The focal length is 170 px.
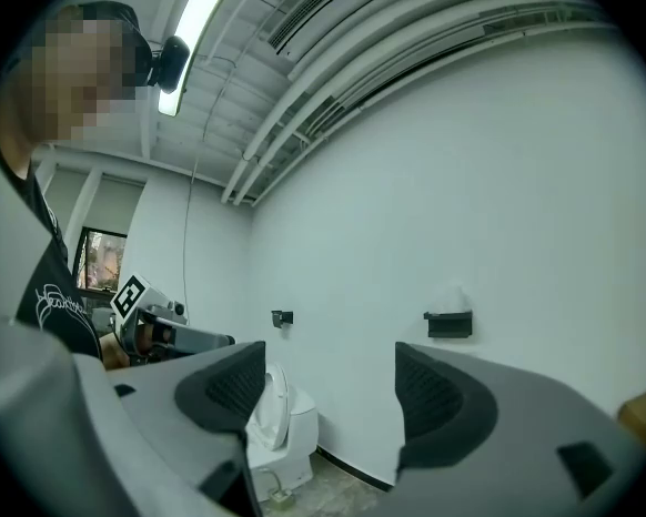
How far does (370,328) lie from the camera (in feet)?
2.54

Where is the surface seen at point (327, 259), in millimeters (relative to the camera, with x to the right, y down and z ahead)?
(33, 3, 1098)

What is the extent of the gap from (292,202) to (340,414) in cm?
175.3

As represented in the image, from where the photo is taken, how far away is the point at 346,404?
2.446 feet

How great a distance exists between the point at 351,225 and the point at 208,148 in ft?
6.90

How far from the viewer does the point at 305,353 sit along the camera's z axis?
106.7 cm

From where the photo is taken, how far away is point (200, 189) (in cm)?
205.6

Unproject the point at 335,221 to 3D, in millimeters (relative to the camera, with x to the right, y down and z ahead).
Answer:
(86, -252, 1117)

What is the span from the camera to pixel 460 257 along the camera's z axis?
1.793 ft

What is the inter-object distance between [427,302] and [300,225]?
3.723 ft

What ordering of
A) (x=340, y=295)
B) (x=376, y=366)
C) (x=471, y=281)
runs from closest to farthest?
(x=471, y=281)
(x=376, y=366)
(x=340, y=295)

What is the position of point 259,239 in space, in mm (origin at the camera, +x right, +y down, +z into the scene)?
(-824, -253, 2093)

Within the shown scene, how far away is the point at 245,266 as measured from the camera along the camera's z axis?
221.0 cm

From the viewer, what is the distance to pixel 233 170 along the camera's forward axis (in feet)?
6.71

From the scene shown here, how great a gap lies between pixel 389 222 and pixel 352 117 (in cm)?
96.5

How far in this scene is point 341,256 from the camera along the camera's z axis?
101.7cm

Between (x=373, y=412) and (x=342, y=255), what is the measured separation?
87.6cm

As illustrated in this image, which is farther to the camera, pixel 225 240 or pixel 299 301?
pixel 225 240

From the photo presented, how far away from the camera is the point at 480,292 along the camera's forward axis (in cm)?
46.8

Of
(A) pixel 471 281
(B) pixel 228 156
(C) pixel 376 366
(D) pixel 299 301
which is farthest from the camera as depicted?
(B) pixel 228 156

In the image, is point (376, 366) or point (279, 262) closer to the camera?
point (376, 366)

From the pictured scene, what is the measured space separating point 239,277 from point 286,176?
143.1 cm
